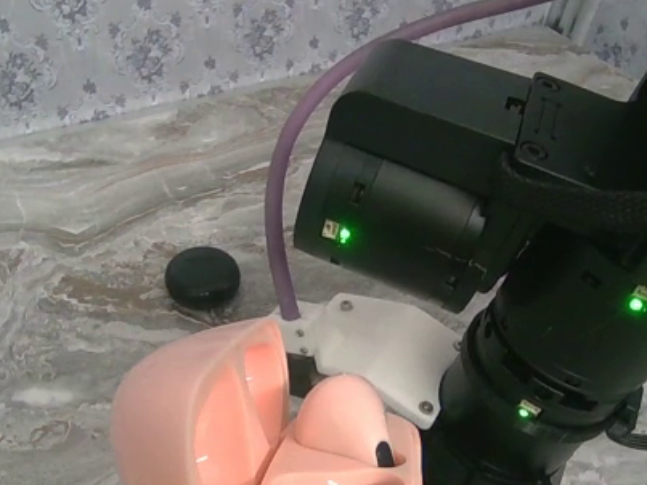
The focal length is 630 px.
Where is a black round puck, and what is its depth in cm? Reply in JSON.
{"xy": [204, 277], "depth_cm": 40.8}
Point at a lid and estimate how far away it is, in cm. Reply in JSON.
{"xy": [183, 436], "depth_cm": 6.6}
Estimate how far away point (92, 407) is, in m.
0.359
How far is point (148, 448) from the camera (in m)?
0.069
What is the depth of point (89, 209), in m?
0.471
